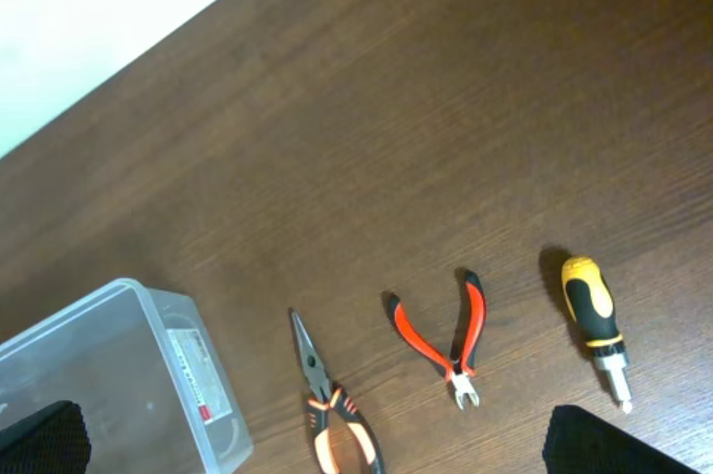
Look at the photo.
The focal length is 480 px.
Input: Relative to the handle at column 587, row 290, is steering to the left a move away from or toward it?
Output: away from
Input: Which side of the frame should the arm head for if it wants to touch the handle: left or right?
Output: right
